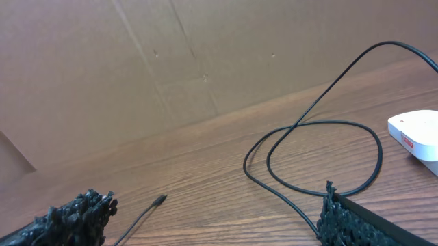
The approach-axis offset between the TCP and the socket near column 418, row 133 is 16.0 centimetres.
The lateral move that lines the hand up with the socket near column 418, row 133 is 23.5 centimetres to the right.
